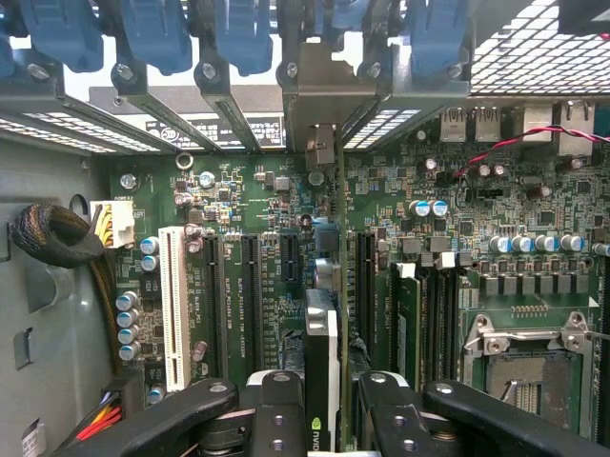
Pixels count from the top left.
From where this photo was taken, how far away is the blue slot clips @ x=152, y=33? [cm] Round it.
8 cm.

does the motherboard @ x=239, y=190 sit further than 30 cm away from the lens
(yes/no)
No.

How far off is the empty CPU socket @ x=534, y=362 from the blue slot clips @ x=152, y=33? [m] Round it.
0.24 m.

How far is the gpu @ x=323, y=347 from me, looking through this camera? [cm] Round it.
13 cm.

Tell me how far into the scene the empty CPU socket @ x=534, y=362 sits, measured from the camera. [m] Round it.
0.21 m.

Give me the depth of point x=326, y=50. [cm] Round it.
9 cm.

